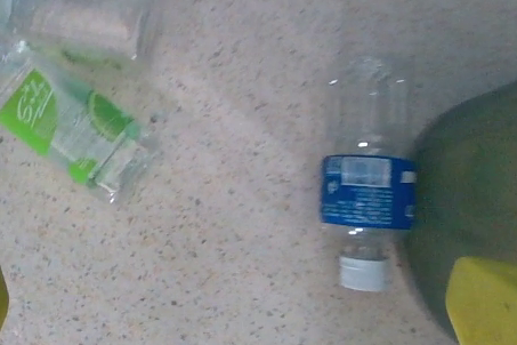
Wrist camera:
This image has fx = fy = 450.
If the robot was trying to centre the green-label bottle at (63, 127), did its aim overshoot to the right?
Answer:
yes
Which side, left or right, should the arm veer to avoid clipping the blue-label bottle at (368, 178)?
Answer:
left
If the gripper was sweeping rightward in the camera view to line up with the blue-label bottle at (368, 178) and stopped now, which describes its error, stopped short or overshot?
Answer:
stopped short
